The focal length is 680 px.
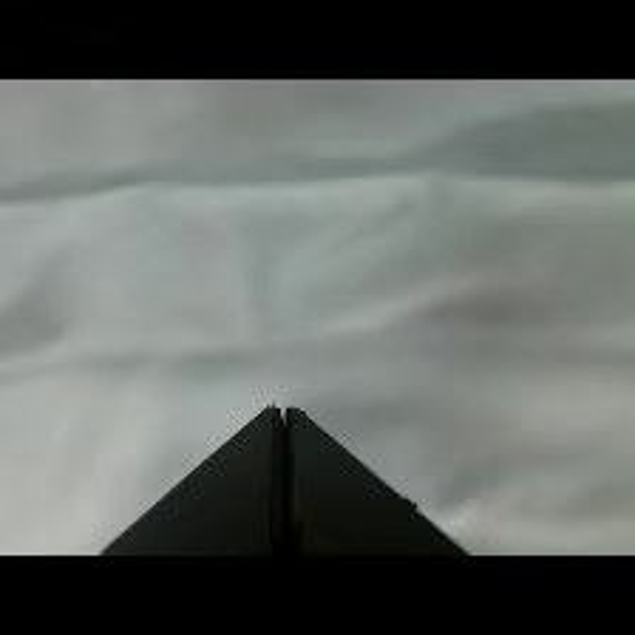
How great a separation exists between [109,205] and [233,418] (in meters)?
0.091

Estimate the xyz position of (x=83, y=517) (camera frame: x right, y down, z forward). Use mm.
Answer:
(-71, 63, 228)

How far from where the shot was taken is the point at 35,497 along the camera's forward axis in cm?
21.9

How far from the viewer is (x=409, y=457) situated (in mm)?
323

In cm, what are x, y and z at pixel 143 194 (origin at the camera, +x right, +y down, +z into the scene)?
(-4.8, -4.2, 21.2)

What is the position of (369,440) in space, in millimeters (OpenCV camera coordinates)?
(33, 50, 303)

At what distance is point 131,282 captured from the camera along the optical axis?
21.7cm

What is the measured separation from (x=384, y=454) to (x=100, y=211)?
17.2 centimetres

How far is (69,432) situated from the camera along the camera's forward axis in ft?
0.716

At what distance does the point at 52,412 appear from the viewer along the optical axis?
21.5 centimetres

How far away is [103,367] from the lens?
21.9 centimetres

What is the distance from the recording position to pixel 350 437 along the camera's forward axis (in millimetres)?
294

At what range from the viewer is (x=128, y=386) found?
0.225m

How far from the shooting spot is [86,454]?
0.223 meters

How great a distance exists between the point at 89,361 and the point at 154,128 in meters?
0.075
